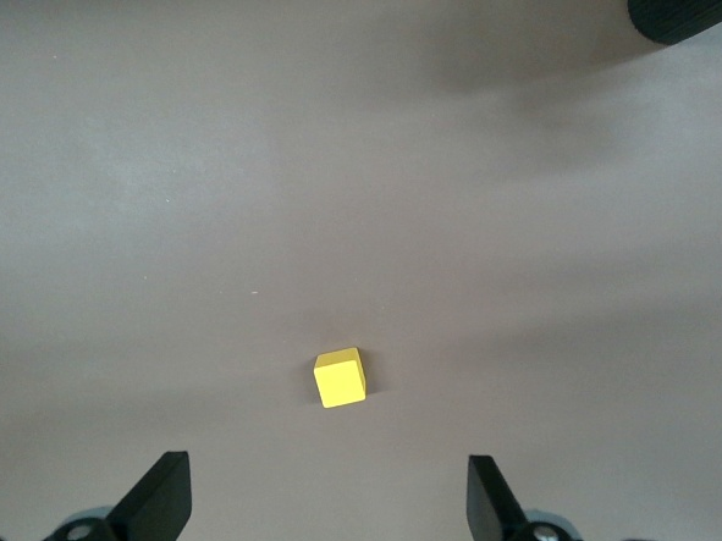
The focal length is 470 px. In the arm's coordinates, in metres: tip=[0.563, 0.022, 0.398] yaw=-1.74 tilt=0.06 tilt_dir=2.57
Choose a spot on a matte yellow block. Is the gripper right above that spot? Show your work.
Matte yellow block: pixel (339, 371)
Where the gripper would land: (360, 286)
Gap right in the image ≈ -0.023 m
Gap up in the image ≈ -0.088 m
Image right, in the arm's axes = (cos(yaw), sin(yaw)) = (cos(-1.74), sin(-1.74)) = (-0.168, -0.986)
Image up, in the arm's axes = (-sin(yaw), cos(yaw)) = (0.986, -0.168)
Move = gap right × image right + gap up × image up = -0.023 × (-0.168, -0.986) + (-0.088) × (0.986, -0.168) = (-0.083, 0.037) m
Goal = tip + move = (0.563, 0.022) + (-0.083, 0.037) = (0.480, 0.059) m
Length of the move = √((-0.083)² + 0.037²) = 0.091 m
Lined up (within 0.02 m)? 0.091 ≥ 0.02, so no
